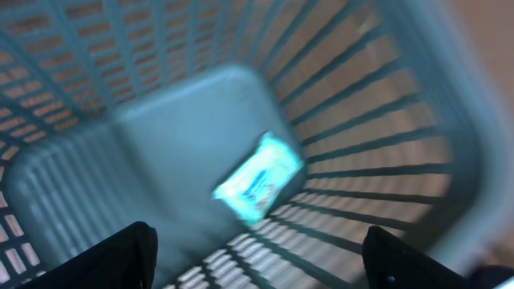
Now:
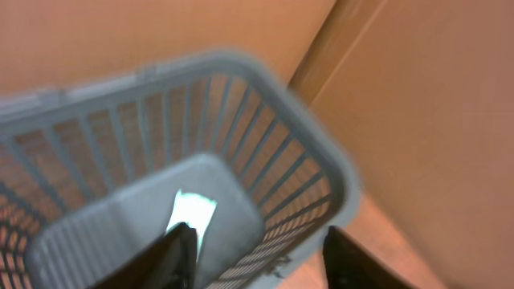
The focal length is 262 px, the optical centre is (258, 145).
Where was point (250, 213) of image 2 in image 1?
[290, 150]
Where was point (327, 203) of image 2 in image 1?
[438, 177]
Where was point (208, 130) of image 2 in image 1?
[249, 32]
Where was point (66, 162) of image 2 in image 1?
[34, 68]
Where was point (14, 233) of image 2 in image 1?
out of view
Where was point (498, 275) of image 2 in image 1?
out of view
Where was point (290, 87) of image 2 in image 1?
out of view
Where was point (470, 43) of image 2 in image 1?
out of view
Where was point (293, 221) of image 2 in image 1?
[359, 179]
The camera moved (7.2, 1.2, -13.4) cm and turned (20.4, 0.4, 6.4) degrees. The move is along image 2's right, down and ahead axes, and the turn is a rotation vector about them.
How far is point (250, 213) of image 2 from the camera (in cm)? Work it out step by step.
In image 1: (290, 150)
Lens distortion: small
Without the rotation = (290, 150) rotated by (-20.4, -0.4, -6.4) degrees = (296, 244)
Parallax in x = 296 − 250 = 46 px
Pixels from centre = 296 − 258 = 38 px
Depth = (focal length × move right − pixels from centre × move ahead) / parallax = (262 × 7.2 − 38 × (-13.4)) / 46 = (1886.4 − (-509.2)) / 46 = 2395.6 / 46 = 52.1 cm
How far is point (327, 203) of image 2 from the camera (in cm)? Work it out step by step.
In image 1: (438, 177)
Lens distortion: small
Without the rotation = (438, 177) rotated by (-20.4, -0.4, -6.4) degrees = (461, 256)
Parallax in x = 461 − 327 = 134 px
Pixels from centre = 461 − 258 = 203 px
Depth = (focal length × move right − pixels from centre × move ahead) / parallax = (262 × 7.2 − 203 × (-13.4)) / 134 = (1886.4 − (-2720.2)) / 134 = 4606.6 / 134 = 34.4 cm
